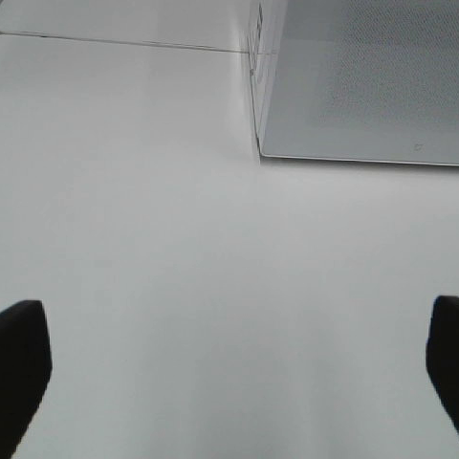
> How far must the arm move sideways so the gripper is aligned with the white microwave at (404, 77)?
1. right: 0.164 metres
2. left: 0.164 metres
1
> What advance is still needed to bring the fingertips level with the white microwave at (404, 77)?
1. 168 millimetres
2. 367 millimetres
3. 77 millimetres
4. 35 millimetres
2
